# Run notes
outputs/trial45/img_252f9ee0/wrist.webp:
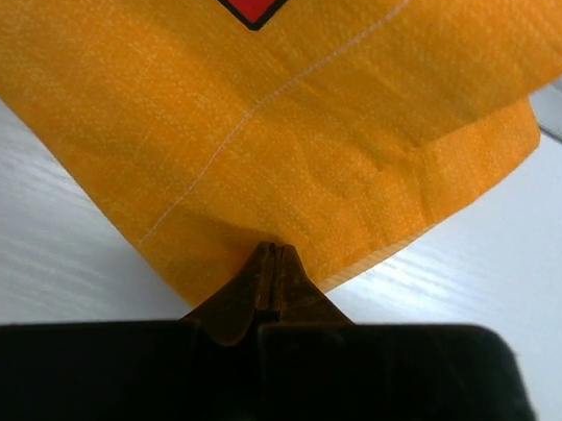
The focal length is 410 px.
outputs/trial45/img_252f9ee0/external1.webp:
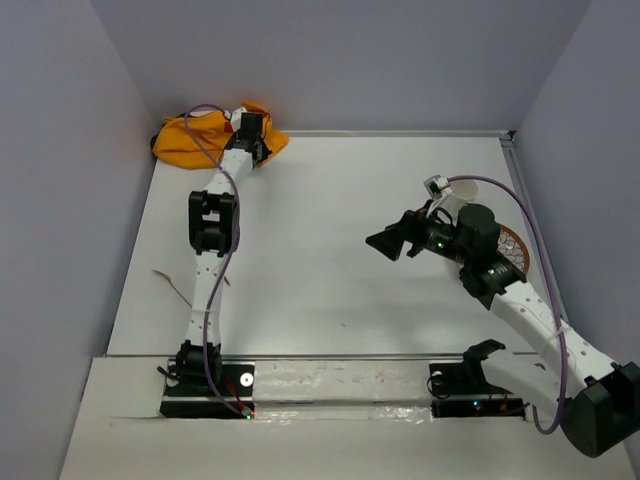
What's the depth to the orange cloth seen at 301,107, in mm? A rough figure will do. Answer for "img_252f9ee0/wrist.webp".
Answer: 132 mm
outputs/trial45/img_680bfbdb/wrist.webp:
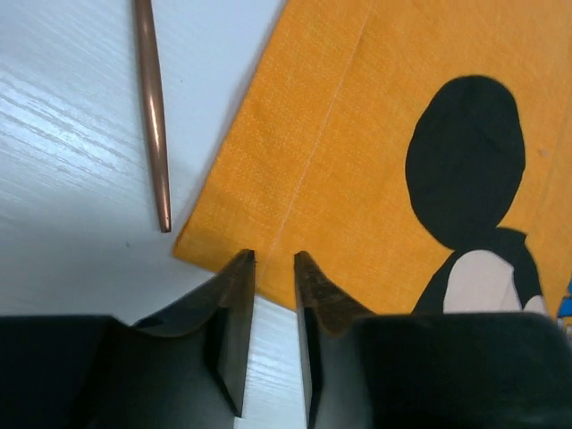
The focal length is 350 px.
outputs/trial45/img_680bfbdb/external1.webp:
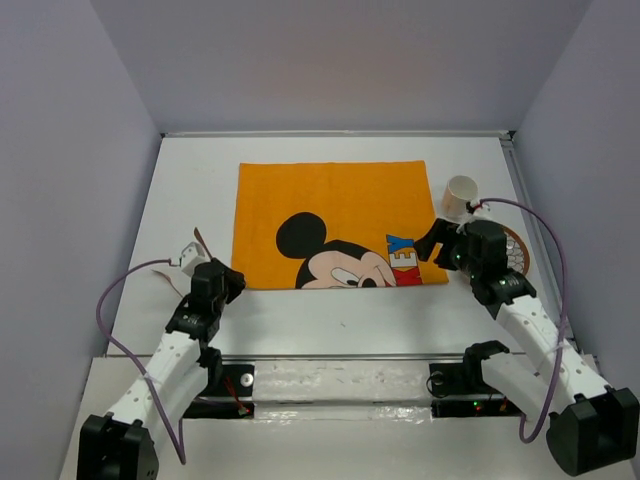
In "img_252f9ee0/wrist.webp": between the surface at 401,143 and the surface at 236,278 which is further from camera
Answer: the surface at 401,143
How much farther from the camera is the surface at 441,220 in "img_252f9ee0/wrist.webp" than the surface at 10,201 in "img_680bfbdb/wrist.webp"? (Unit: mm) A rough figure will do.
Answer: 27 mm
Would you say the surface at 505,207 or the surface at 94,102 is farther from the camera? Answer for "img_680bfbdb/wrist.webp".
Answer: the surface at 505,207
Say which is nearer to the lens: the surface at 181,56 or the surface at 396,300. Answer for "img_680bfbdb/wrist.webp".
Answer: the surface at 181,56
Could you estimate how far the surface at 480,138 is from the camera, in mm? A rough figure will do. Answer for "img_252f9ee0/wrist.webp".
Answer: 152 mm
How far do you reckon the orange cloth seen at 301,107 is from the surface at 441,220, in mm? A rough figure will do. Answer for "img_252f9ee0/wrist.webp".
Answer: 71 mm
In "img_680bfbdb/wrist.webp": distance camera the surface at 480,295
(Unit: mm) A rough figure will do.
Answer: 297 mm
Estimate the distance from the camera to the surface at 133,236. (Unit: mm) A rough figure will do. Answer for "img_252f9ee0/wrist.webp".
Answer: 136 mm
